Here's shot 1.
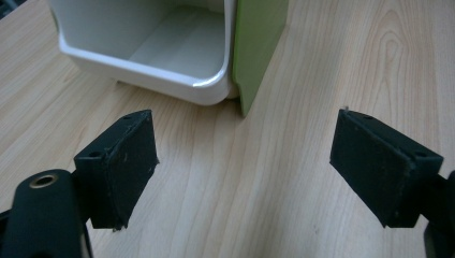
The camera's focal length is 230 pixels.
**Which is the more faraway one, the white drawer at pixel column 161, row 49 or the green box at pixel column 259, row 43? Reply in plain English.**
Between the white drawer at pixel column 161, row 49 and the green box at pixel column 259, row 43, the object deeper in the scene is the white drawer.

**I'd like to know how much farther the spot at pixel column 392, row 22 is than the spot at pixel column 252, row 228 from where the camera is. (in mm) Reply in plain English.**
From the viewpoint, the spot at pixel column 392, row 22 is farther than the spot at pixel column 252, row 228 by approximately 95 mm.

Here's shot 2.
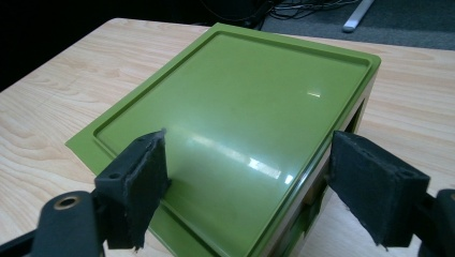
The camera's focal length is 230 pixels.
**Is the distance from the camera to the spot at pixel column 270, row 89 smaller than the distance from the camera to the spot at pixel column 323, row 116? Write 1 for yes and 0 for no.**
0

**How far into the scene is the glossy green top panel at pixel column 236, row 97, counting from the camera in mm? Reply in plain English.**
The distance from the camera to the glossy green top panel at pixel column 236, row 97 is 158 mm.

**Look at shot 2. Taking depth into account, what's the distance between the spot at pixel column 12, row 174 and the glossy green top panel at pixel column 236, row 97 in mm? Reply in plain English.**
The distance from the spot at pixel column 12, row 174 to the glossy green top panel at pixel column 236, row 97 is 343 mm.

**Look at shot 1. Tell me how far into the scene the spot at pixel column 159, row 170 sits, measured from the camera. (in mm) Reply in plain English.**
The spot at pixel column 159, row 170 appears at a camera distance of 182 mm.

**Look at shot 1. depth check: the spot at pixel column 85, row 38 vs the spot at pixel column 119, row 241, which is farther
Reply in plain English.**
In terms of distance to the camera, between the spot at pixel column 85, row 38 and the spot at pixel column 119, row 241 the larger belongs to the spot at pixel column 85, row 38.

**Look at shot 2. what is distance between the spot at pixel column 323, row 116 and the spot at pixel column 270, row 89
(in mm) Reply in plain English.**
Straight-line distance, the spot at pixel column 323, row 116 to the spot at pixel column 270, row 89: 44 mm.

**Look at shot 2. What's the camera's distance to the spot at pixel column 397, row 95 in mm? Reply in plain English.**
Looking through the camera, the spot at pixel column 397, row 95 is about 264 mm away.

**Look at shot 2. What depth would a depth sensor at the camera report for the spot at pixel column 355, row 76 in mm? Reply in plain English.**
The spot at pixel column 355, row 76 is at a depth of 145 mm.

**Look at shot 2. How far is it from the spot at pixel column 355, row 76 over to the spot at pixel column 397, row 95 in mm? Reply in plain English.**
Measured in 3D, the distance from the spot at pixel column 355, row 76 to the spot at pixel column 397, row 95 is 164 mm.

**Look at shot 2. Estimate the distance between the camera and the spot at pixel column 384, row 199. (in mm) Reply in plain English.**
Along the camera's viewing axis, the spot at pixel column 384, row 199 is 65 mm out.

